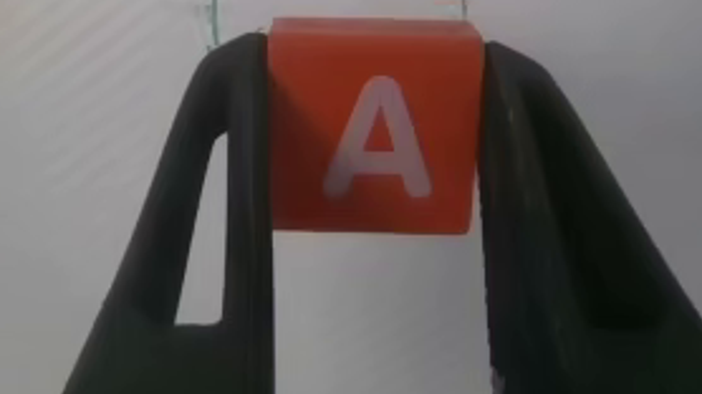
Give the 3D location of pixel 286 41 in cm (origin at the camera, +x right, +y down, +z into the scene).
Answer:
(-0.9, -2.1, 11.2)

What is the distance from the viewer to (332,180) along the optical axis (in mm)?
119

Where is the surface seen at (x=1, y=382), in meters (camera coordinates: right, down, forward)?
(-0.093, 0.049, 0.219)

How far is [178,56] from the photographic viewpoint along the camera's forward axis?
0.188 metres

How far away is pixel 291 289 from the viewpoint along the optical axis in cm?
20.8

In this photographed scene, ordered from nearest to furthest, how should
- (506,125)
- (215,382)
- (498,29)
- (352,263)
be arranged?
(215,382) → (506,125) → (498,29) → (352,263)

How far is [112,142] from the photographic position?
19.6cm

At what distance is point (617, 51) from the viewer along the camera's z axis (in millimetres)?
186

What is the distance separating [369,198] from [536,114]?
0.090ft

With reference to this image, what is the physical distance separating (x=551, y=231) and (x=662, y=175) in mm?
119

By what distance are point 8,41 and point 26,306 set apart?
6.9 cm

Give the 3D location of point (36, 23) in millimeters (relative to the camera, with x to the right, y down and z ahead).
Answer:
(-74, -41, 186)

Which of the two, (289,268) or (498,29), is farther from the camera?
(289,268)

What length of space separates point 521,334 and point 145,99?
0.422 ft

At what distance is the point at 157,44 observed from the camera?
0.615ft

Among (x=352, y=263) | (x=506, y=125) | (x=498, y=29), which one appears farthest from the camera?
(x=352, y=263)

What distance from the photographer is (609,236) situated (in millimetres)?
91

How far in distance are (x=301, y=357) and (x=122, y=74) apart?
3.31 inches

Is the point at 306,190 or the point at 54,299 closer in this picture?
the point at 306,190

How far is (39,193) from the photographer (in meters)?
0.201

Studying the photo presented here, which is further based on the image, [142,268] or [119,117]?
[119,117]

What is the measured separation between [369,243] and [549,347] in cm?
12.5

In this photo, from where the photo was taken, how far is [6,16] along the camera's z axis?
0.609 ft
